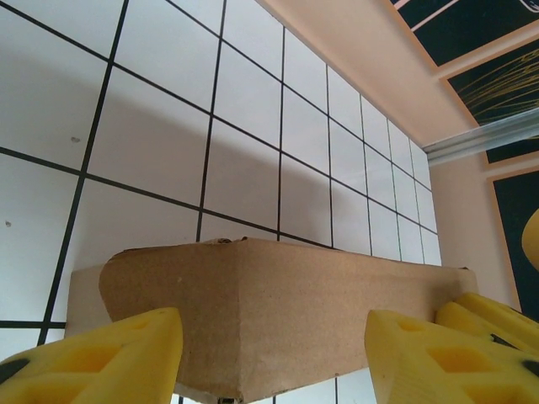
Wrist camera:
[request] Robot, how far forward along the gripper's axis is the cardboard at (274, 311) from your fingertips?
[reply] The cardboard at (274, 311) is 1.8 cm ahead.
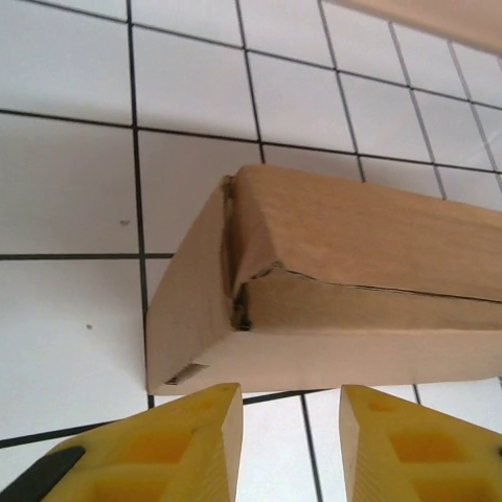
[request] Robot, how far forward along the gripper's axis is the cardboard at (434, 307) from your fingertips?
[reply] The cardboard at (434, 307) is 5.0 cm ahead.
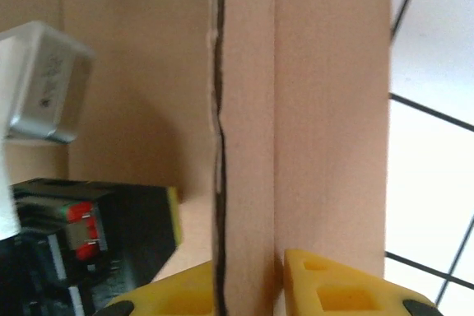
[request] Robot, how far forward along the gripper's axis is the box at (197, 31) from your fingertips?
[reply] The box at (197, 31) is 15.2 cm ahead.
